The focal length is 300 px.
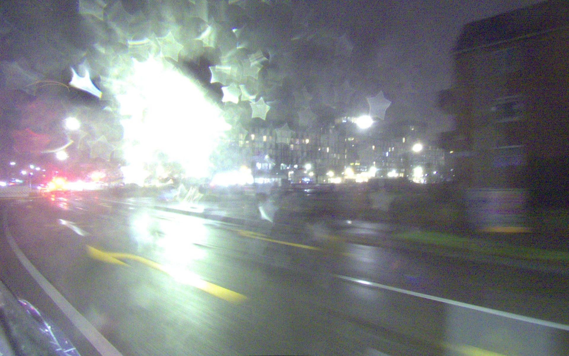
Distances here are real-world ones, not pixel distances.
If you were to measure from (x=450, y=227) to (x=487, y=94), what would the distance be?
439 cm

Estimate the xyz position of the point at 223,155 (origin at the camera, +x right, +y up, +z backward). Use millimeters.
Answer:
(-13040, 4788, -68073)

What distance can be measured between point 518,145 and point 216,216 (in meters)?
17.0

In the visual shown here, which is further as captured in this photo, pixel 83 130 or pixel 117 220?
pixel 83 130

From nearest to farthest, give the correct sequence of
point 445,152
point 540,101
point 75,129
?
1. point 540,101
2. point 445,152
3. point 75,129

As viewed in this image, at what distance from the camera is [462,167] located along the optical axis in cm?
1831

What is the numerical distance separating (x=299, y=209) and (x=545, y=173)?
10.4 meters

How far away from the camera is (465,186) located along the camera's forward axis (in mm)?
18199

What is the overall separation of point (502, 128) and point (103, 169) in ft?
128

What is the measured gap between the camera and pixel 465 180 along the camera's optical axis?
18.2m

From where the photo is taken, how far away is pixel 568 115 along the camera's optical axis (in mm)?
15310

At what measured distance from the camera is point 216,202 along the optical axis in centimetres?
2249

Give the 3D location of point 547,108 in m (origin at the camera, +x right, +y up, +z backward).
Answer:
(14.33, 3.58, -15.86)

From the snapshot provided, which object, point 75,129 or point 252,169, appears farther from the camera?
point 252,169

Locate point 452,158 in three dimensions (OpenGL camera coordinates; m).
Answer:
(10.92, 1.12, -18.68)

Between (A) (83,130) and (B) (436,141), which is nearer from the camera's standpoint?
(B) (436,141)

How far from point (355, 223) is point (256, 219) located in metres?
3.60

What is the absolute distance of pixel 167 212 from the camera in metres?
14.8

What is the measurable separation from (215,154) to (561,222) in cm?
6404

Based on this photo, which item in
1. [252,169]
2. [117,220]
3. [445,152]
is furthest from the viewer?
[252,169]

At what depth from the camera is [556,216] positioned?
785cm

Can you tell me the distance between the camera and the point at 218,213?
1361 centimetres

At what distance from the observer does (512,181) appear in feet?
55.1
